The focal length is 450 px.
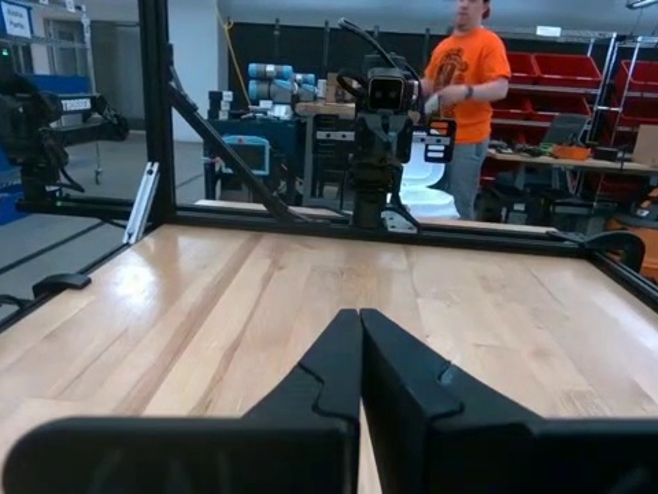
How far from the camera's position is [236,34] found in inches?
176.00

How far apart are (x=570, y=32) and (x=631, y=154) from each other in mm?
1600

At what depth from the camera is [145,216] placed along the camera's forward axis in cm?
70.9

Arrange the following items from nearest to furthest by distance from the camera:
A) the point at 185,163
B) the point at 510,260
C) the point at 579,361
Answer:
the point at 579,361 → the point at 510,260 → the point at 185,163

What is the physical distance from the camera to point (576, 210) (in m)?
2.75

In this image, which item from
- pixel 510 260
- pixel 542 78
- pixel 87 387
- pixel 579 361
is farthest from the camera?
pixel 542 78

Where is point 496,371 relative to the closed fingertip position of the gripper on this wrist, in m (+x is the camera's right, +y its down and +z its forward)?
(0.151, 0.098, 0.314)

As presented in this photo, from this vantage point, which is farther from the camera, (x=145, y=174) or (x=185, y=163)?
(x=185, y=163)

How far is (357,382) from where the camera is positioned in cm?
6.9

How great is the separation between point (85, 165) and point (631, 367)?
4964 millimetres

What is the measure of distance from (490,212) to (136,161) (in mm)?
3732

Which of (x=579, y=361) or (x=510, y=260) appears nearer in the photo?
(x=579, y=361)

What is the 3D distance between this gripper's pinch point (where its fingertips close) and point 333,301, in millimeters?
430

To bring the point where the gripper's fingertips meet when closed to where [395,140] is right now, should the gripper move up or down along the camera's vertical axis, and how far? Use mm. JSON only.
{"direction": "up", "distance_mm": 149}

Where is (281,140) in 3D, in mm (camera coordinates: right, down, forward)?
(-288, -642, 2690)

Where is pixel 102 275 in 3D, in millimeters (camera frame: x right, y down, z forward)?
(-291, 36, 558)

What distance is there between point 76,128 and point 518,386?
76.2cm

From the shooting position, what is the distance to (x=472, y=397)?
0.210ft

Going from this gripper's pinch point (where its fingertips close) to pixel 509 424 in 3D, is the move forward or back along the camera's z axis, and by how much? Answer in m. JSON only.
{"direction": "back", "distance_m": 0.069}

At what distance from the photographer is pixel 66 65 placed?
3.92m

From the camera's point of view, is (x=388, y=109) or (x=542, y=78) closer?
(x=388, y=109)

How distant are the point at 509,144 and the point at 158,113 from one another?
2963 millimetres

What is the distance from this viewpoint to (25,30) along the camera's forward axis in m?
3.42

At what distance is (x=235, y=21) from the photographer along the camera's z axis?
444.0 cm

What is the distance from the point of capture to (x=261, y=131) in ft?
8.71

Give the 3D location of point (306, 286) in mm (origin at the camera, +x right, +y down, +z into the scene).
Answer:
(-30, 50, 574)

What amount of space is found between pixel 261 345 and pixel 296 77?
249.6 centimetres
